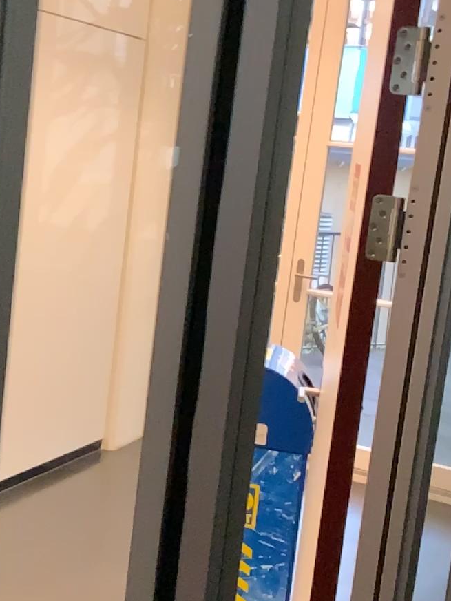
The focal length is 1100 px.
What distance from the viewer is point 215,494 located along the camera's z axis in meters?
1.10

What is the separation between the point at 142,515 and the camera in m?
1.13

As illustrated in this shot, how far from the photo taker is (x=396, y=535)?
2065 millimetres

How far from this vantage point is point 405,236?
2.01 meters

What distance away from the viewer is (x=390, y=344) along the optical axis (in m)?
2.04

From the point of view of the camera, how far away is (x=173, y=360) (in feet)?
3.55

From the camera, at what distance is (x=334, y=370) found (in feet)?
6.92

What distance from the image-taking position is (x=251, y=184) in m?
1.07
